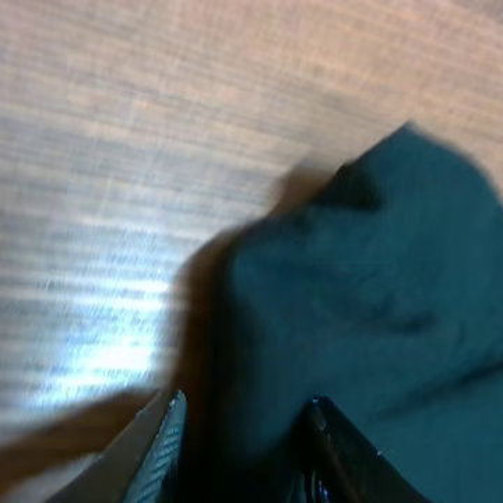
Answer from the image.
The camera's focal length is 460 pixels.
The forward offset of the black garment at (396,309) from the gripper's fingertips along the gripper's axis is 44 millimetres.
In the left-right direction, the black garment at (396,309) is displaced from the claw by 45 millimetres right.
